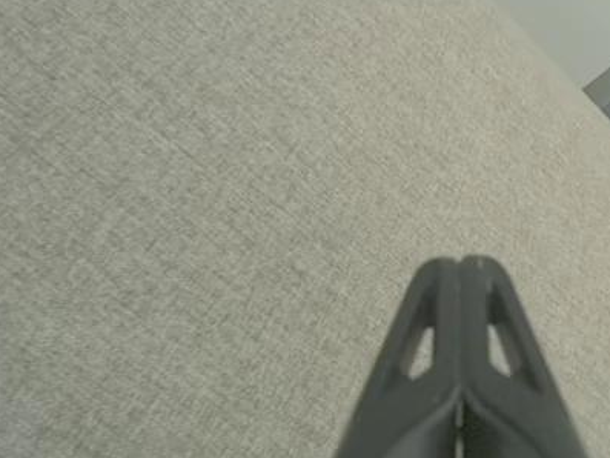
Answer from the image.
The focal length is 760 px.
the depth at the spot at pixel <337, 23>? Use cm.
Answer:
28.1cm
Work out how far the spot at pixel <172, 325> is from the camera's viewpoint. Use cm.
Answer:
17.9cm
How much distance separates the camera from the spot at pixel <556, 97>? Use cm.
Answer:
38.7cm
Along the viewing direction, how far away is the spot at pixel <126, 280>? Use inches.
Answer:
7.1in
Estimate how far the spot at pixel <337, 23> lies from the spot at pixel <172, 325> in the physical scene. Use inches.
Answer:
5.8in
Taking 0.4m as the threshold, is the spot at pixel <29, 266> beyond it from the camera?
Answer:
no
